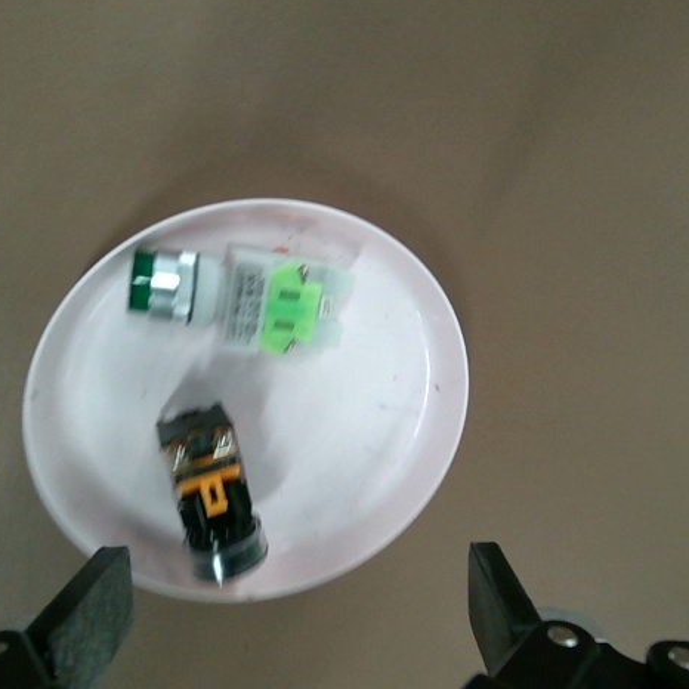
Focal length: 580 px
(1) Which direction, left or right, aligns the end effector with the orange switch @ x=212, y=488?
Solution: Left.
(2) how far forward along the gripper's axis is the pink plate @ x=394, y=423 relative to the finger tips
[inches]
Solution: About 4.6 in.
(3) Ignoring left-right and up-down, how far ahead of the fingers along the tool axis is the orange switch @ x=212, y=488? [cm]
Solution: About 6.1 cm.
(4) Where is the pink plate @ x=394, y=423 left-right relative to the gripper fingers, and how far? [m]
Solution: Right 0.036 m.
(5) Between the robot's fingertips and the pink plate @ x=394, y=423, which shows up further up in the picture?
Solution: The pink plate @ x=394, y=423.
